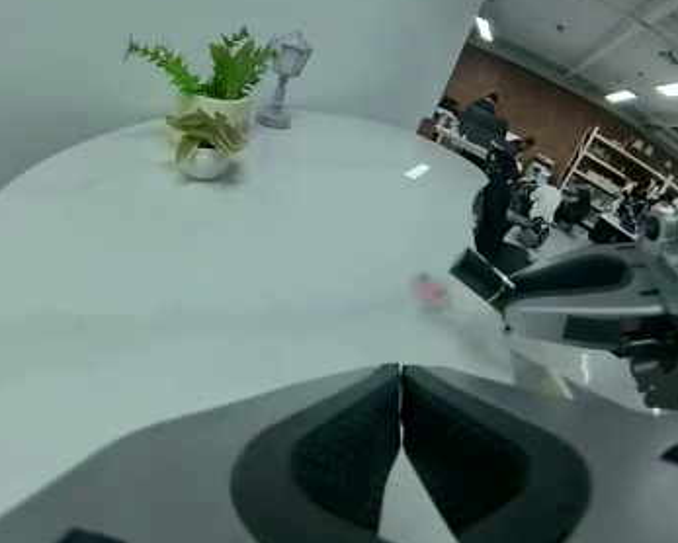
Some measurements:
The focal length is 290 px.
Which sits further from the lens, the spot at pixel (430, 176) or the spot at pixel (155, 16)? the spot at pixel (430, 176)
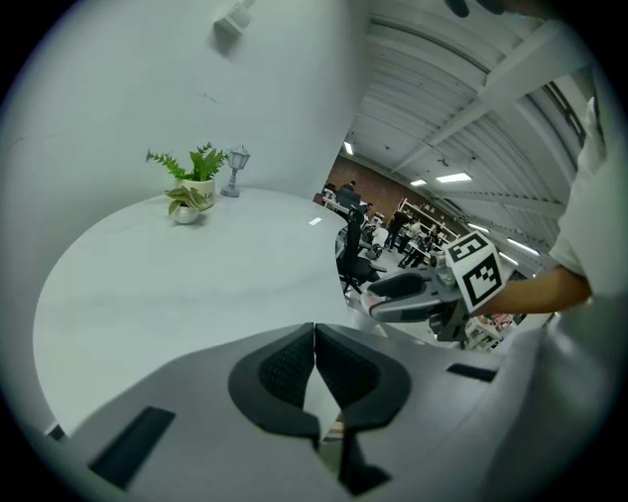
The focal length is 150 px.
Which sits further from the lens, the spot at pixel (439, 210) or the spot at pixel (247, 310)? the spot at pixel (439, 210)
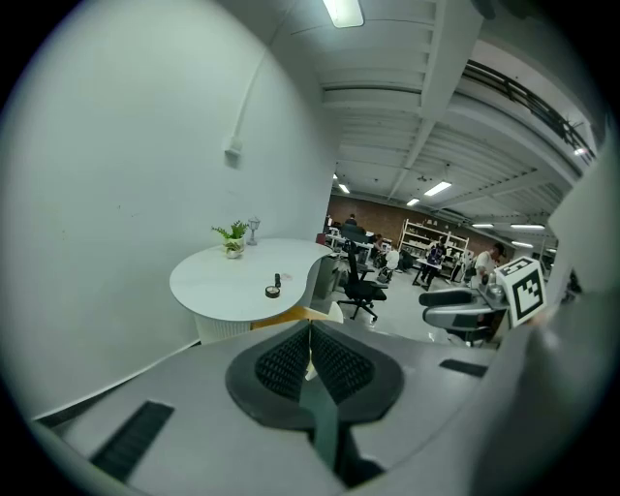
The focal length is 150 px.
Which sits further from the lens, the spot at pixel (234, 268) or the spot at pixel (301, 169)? the spot at pixel (301, 169)
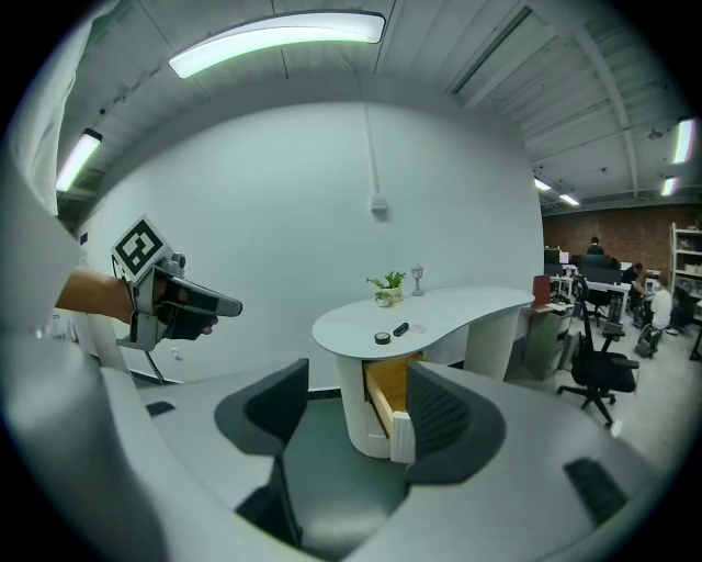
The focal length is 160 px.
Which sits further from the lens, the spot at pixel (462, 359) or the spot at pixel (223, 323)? the spot at pixel (462, 359)
